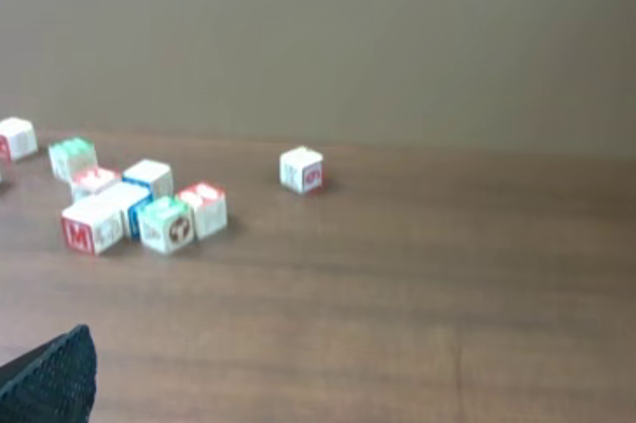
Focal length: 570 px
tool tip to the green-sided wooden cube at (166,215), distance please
about 14.5 inches
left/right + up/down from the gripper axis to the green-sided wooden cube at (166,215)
left by 6.1 inches, down by 5.9 inches
